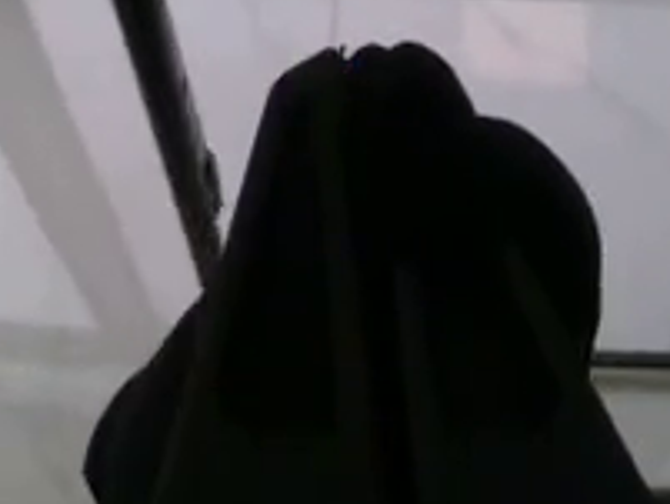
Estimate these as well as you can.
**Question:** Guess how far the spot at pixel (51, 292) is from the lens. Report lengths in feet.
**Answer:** 4.2 feet

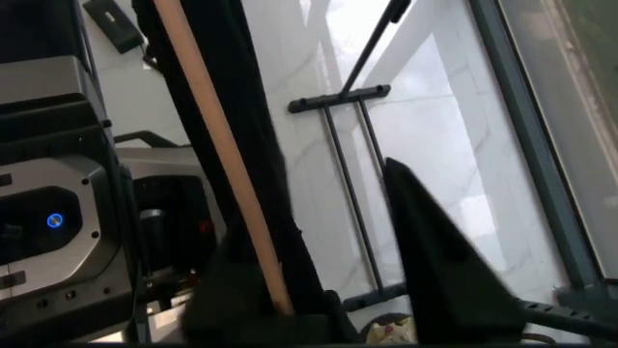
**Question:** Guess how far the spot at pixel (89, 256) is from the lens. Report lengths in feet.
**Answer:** 1.0 feet

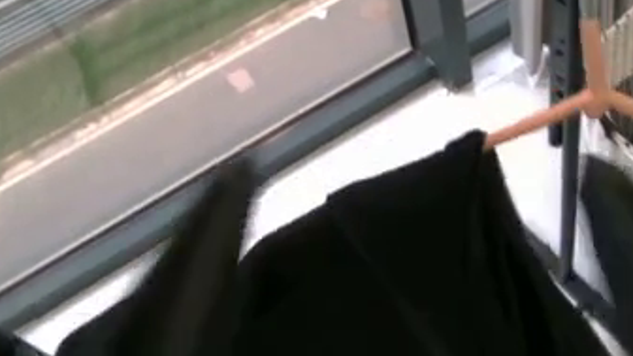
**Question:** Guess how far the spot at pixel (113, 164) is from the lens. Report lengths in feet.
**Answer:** 4.9 feet

